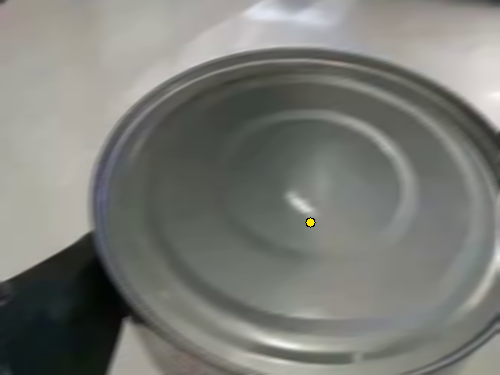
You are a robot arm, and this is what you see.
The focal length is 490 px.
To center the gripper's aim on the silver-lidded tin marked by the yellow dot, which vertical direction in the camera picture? Up.
